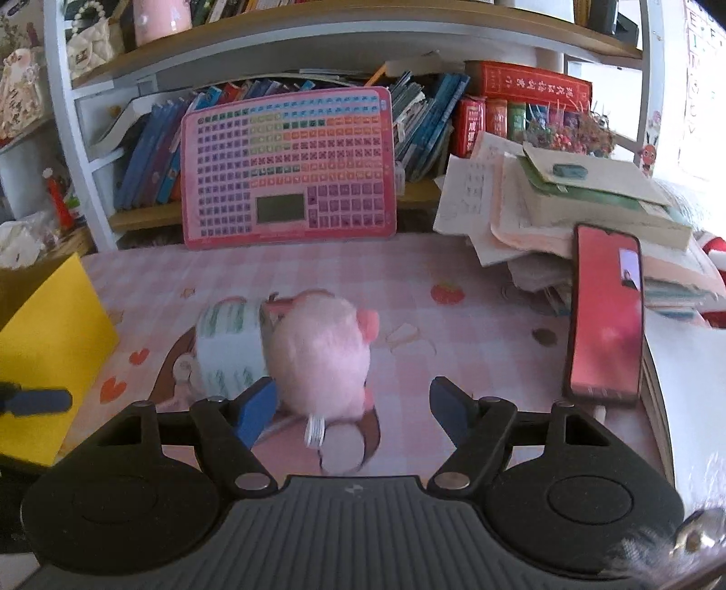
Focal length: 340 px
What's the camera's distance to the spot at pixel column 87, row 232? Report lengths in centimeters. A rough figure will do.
Around 52 centimeters.
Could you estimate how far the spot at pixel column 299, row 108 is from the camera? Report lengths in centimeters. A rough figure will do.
41 centimeters or so.
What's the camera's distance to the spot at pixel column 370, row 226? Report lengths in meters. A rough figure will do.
It's roughly 0.44 meters from the lens.
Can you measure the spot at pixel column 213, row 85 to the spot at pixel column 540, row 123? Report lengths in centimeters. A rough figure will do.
approx 52 centimeters
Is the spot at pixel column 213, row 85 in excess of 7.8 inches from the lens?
Yes.
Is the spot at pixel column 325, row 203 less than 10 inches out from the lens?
No.
